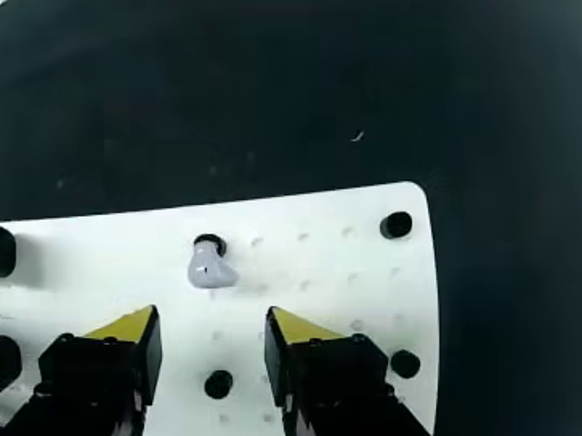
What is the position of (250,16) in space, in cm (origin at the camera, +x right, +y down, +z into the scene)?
(-1.9, -12.0, 17.6)

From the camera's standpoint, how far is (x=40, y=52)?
6.85 inches

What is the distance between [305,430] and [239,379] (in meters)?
0.076

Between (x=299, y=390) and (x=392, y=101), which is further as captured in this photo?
(x=392, y=101)

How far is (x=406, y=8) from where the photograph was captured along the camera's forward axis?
0.179m

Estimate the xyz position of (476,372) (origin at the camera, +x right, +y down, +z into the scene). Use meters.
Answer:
(0.102, 0.082, 0.147)

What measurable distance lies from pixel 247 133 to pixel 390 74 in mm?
87

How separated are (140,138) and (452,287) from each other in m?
0.179

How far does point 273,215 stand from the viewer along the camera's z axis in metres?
0.149

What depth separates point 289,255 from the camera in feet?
0.479

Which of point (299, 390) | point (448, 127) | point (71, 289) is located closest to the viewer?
point (299, 390)

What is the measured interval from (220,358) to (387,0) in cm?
22.4

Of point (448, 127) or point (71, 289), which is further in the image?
point (448, 127)

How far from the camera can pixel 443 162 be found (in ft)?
0.535

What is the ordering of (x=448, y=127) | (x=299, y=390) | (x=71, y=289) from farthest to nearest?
(x=448, y=127)
(x=71, y=289)
(x=299, y=390)

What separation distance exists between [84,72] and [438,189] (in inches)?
8.63

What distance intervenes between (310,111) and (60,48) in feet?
0.593

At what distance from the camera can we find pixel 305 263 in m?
0.146

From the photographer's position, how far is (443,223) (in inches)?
6.23

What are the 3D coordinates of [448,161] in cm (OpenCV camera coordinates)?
(8.4, -2.7, 16.3)

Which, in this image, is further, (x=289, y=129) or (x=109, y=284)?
(x=289, y=129)

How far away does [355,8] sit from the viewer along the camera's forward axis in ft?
0.585

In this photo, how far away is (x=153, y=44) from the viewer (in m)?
0.173
